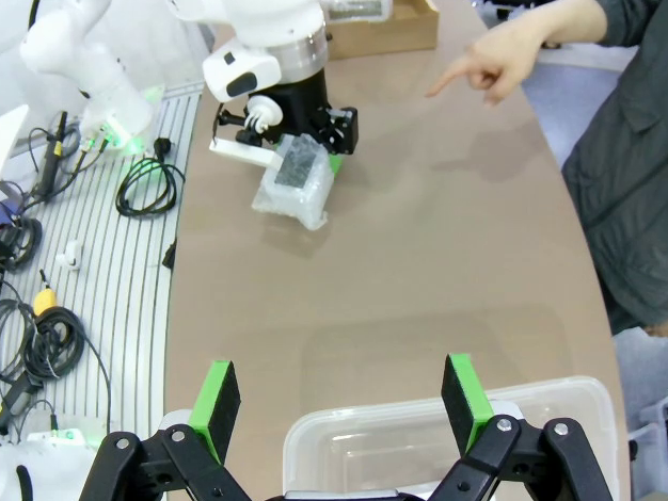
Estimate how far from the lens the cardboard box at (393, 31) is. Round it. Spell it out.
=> Twenty-five inches.
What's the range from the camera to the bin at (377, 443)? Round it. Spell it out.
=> Sixteen inches.
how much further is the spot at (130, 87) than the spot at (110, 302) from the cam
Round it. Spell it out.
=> Four inches.
